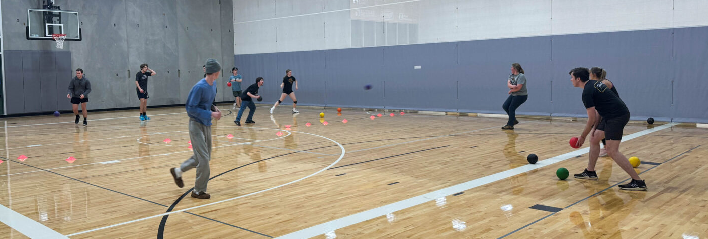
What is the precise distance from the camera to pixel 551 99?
1663 centimetres

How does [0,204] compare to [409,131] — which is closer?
[0,204]

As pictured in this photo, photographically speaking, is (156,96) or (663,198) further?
(156,96)

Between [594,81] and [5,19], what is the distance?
21.5m

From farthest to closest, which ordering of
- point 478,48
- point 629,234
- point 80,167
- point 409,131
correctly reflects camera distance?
point 478,48 → point 409,131 → point 80,167 → point 629,234

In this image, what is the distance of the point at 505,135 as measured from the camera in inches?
482

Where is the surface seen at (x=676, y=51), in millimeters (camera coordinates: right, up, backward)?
(8739, 1833, -14351)

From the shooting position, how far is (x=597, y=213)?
5.44 m

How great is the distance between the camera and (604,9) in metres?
15.4

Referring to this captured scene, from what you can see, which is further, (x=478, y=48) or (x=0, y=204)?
(x=478, y=48)

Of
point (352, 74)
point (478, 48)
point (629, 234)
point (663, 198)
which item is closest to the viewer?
point (629, 234)

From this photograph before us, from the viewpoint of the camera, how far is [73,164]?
29.8 ft

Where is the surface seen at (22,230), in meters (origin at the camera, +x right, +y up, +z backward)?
(-3.22, -1.08, -5.13)

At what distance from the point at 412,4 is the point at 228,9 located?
11722 mm

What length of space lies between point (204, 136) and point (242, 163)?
8.26ft

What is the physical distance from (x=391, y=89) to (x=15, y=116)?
14.9m

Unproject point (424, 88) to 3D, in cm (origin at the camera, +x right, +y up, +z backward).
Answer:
(267, 117, -1997)

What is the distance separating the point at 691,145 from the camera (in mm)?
10254

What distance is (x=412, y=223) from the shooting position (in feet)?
17.1

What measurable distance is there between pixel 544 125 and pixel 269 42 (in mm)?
15242

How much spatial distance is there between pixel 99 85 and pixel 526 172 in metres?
20.5

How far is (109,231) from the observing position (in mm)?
5124

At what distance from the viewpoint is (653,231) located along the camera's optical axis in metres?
4.81
